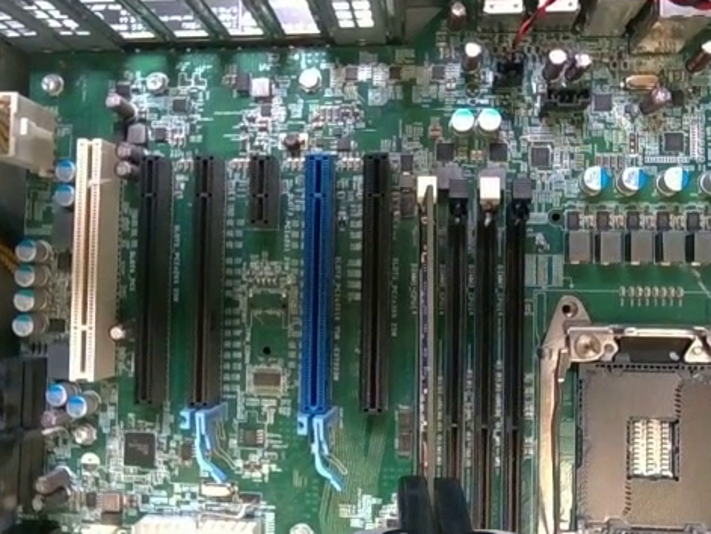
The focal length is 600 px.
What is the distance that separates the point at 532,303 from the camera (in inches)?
8.14

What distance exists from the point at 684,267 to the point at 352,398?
125 millimetres

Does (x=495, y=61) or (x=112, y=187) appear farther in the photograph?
(x=112, y=187)

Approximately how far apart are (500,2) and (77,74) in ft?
0.524

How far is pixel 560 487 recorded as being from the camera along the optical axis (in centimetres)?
20.2

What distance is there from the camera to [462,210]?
0.656 ft

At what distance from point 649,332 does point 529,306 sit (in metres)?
0.041

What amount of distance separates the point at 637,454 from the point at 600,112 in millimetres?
120

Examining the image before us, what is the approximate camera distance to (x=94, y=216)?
0.700 feet

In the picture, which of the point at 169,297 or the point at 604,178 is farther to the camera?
the point at 169,297

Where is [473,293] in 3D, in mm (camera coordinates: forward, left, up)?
(208, -42, -9)

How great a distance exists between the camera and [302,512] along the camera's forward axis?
214 millimetres

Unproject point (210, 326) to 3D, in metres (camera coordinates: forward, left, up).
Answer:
(0.213, 0.051, -0.021)

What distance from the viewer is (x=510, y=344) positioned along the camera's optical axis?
205 mm

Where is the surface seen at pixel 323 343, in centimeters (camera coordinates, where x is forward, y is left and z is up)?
(20.6, 1.1, -2.6)

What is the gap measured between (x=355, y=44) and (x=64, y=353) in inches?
6.21

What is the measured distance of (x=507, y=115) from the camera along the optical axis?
0.211 metres

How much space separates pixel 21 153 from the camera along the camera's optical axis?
0.213 meters

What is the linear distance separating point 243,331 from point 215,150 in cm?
6.8

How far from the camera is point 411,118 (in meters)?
0.215
